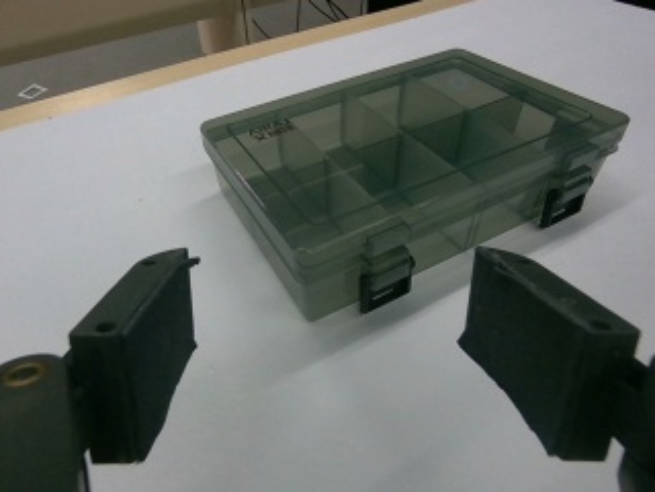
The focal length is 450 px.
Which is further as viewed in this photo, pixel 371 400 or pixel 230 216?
pixel 230 216

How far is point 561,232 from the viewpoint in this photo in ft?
0.866

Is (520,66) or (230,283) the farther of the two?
(520,66)

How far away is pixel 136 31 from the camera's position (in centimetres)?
149.7

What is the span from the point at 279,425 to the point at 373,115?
0.192 metres

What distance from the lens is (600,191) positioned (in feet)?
0.960

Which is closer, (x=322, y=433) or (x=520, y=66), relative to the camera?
(x=322, y=433)

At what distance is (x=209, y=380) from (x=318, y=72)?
12.48 inches

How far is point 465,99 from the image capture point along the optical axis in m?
0.331

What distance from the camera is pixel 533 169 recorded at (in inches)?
9.09

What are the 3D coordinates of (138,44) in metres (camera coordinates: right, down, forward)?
(-0.973, -1.036, 2.208)

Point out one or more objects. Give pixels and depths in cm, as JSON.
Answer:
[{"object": "box", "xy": [416, 169], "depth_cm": 25.9}]

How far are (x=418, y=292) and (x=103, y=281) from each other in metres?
0.165

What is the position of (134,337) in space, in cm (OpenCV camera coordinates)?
(-2.9, 1.3, 6.4)

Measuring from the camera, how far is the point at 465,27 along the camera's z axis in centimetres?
50.7

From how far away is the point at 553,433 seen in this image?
2.97 inches

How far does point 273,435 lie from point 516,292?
12.2 cm

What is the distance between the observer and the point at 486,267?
96mm
